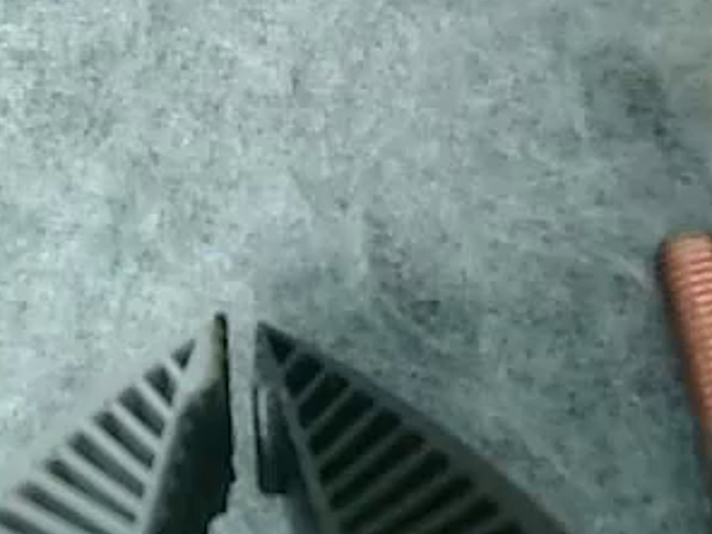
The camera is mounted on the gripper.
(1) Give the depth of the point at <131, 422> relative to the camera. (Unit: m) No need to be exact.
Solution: 0.11
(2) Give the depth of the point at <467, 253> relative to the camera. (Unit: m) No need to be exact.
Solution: 0.15
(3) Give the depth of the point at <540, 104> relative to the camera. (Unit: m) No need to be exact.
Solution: 0.16
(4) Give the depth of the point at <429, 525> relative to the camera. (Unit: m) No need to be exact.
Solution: 0.10
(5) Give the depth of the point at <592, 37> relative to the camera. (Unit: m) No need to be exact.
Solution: 0.16
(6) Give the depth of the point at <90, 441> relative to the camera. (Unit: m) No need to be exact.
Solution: 0.11
